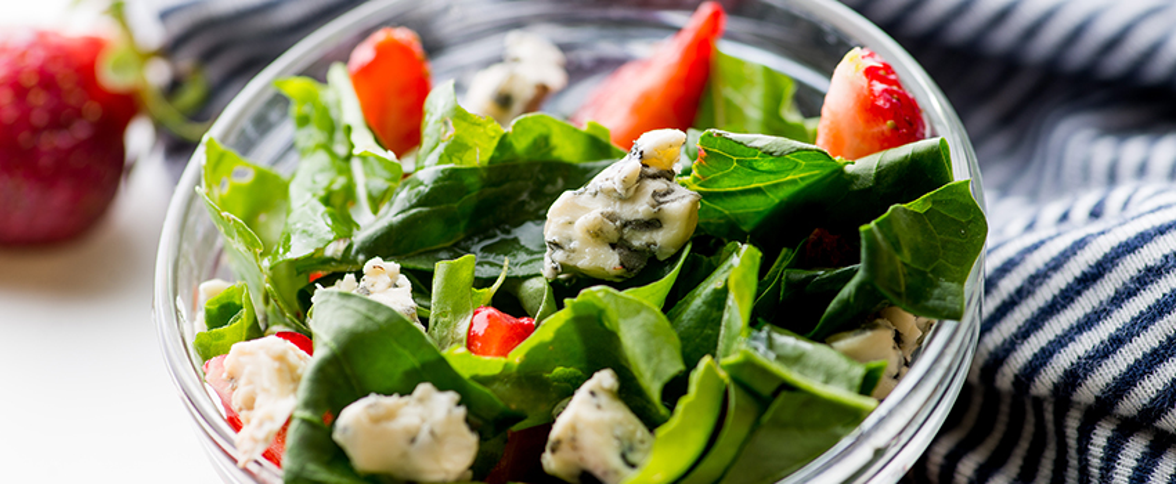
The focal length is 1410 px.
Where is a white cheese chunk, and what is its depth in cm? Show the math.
Location: (623, 215)
Edge pixels: (545, 275), (685, 141)
Span in the image = √((685 − 545)² + (275 − 141)²) = 194 px
Physical span ≈ 3.3 cm
Distance from the camera = focal length × physical span ÷ span in the image = 1410 × 3.3 ÷ 194 = 24.0 cm
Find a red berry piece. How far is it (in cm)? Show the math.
Location: (392, 86)
Edge pixels: (385, 28), (401, 155)
Span in the image = √((401 − 385)² + (155 − 28)²) = 128 px
Physical span ≈ 2.8 cm
Distance from the camera = focal length × physical span ÷ span in the image = 1410 × 2.8 ÷ 128 = 30.8 cm
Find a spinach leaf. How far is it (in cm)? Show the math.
Location: (472, 216)
Edge pixels: (350, 246), (610, 163)
Span in the image = √((610 − 350)² + (246 − 163)²) = 273 px
Physical span ≈ 5.1 cm
Distance from the camera = focal length × physical span ÷ span in the image = 1410 × 5.1 ÷ 273 = 26.3 cm
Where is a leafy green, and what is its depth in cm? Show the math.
Location: (803, 185)
Edge pixels: (686, 185), (949, 177)
Span in the image = √((949 − 686)² + (185 − 177)²) = 263 px
Physical span ≈ 4.6 cm
Distance from the camera = focal length × physical span ÷ span in the image = 1410 × 4.6 ÷ 263 = 24.7 cm
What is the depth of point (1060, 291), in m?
0.28
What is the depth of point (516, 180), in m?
0.27
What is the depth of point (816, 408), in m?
0.21
